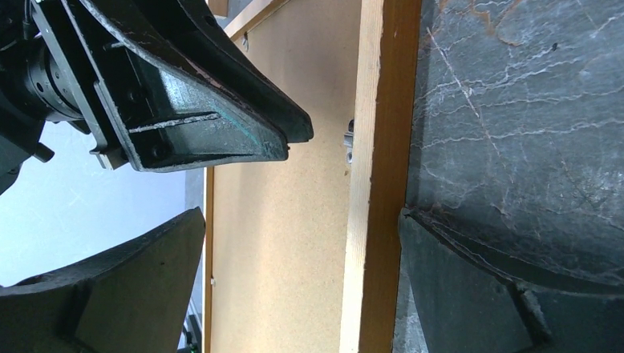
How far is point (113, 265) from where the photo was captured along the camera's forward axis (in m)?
0.083

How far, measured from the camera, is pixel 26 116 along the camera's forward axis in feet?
0.721

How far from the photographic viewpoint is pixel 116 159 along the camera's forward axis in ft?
0.577

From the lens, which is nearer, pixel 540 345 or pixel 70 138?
pixel 540 345

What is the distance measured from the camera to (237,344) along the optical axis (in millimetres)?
357

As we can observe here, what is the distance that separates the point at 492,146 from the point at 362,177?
5.2cm

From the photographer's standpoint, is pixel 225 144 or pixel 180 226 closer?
pixel 180 226

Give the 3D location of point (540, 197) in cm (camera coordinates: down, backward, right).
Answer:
(0.6, -10.6, 6.9)

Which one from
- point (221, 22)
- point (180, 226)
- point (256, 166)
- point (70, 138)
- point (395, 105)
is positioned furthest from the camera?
point (70, 138)

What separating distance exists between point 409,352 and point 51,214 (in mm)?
767

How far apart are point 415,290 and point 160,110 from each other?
142mm

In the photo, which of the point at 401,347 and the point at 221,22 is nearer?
the point at 401,347

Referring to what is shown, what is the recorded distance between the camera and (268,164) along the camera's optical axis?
0.278 meters

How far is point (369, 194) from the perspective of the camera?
0.147 metres

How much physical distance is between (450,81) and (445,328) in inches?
3.51

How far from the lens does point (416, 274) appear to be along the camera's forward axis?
0.127 meters

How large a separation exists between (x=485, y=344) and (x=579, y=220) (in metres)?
0.047

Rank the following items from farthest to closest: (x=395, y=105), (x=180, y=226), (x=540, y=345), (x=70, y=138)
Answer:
1. (x=70, y=138)
2. (x=395, y=105)
3. (x=180, y=226)
4. (x=540, y=345)

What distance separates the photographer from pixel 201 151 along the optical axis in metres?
0.172

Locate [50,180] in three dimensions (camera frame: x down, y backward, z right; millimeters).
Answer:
(8, -662, -513)

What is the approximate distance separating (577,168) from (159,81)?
165 millimetres

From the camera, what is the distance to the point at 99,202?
0.712 meters

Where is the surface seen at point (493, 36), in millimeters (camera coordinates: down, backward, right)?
(-48, -119, 62)
